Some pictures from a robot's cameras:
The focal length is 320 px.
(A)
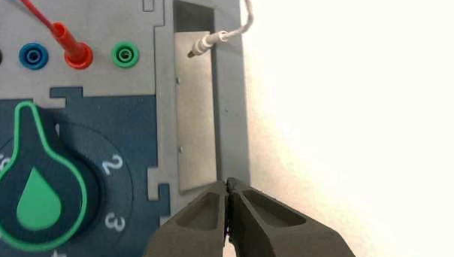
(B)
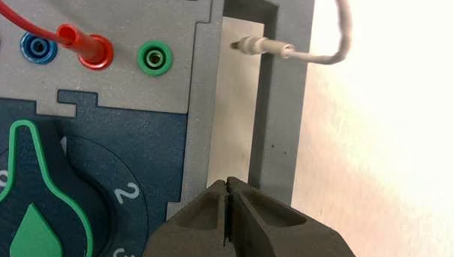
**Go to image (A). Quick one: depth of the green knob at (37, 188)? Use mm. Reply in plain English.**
134 mm or so.

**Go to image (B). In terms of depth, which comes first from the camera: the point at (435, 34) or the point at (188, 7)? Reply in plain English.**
The point at (188, 7) sits closer.

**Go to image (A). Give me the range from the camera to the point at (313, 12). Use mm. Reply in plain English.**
Roughly 274 mm from the viewpoint.

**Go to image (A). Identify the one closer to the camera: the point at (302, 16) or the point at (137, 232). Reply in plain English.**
The point at (137, 232) is nearer.

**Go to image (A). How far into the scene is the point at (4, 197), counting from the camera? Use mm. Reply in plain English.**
I'd estimate 132 mm.

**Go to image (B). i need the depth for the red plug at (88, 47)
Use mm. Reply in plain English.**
That's 107 mm.

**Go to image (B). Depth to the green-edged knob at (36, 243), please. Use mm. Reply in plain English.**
Somewhere near 102 mm.

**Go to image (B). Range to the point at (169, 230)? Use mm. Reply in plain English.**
That's 84 mm.

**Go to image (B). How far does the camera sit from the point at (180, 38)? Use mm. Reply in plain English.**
Estimated at 123 mm.

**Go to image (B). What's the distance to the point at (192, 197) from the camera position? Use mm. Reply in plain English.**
Approximately 124 mm.

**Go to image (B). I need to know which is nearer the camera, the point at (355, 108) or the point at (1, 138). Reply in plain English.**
The point at (1, 138) is closest.

